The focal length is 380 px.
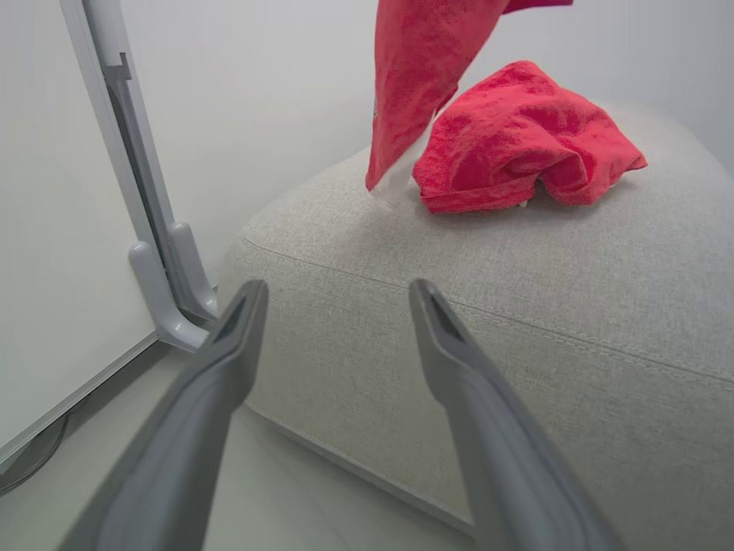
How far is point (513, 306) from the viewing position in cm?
27.7

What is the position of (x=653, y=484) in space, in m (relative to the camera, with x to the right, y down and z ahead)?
(0.187, 0.136, 0.247)

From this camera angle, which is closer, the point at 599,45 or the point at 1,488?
the point at 1,488

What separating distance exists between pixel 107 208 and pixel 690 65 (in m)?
1.39

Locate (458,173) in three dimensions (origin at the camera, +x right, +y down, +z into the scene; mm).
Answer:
(81, -91, 333)

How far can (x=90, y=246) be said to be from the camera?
51.0 cm

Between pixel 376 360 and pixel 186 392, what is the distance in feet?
0.84

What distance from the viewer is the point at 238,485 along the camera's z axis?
0.51m

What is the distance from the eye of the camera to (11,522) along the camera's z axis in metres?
0.46

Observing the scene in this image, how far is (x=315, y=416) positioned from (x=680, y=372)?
0.31 m

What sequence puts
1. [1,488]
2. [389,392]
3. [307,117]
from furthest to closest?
[307,117] → [1,488] → [389,392]

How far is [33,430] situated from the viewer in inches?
19.40

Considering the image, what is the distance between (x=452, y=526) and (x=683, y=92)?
123.0 cm

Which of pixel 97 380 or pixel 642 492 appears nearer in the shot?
pixel 642 492

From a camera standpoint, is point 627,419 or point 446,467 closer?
point 627,419

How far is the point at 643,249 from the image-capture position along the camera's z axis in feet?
0.98

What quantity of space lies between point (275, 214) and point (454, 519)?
1.210 feet

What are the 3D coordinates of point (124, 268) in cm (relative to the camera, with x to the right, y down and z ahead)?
(-37.8, -1.1, 56.6)

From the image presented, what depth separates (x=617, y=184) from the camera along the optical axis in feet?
1.27

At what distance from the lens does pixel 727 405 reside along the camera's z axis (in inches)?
8.85

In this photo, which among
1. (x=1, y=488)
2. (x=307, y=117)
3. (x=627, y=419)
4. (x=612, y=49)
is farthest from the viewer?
(x=612, y=49)

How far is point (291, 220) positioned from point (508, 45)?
119.4cm

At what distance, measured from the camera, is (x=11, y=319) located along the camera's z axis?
0.44 meters
